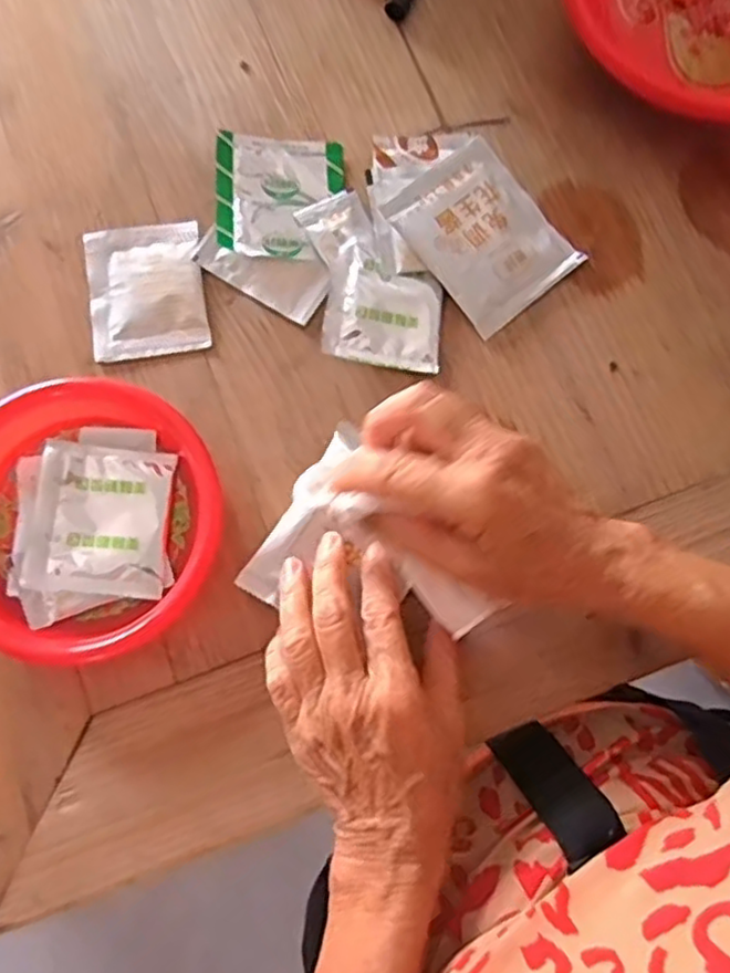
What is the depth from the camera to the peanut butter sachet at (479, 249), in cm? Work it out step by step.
Edges: (378, 138), (521, 313)
Physical span parallel to the image plane ≈ 12.9 cm
Span in the image = √((521 - 378)² + (313 - 138)²) = 226 px
Focal length ≈ 750 px
Depth = focal length · physical span / span in the image = 750 · 12.9 / 226 = 42.8 cm
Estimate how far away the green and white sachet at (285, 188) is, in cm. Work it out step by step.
Edges: (215, 188), (344, 188)
Physical span parallel to the image plane ≈ 7.5 cm
Span in the image = 344 - 215 = 129 px
Depth = focal length · physical span / span in the image = 750 · 7.5 / 129 = 43.6 cm
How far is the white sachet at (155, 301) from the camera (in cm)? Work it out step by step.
Edges: (138, 226), (153, 357)
Physical span parallel to the image plane ≈ 7.5 cm
Span in the image = √((153 - 138)² + (357 - 226)²) = 132 px
Depth = focal length · physical span / span in the image = 750 · 7.5 / 132 = 42.6 cm
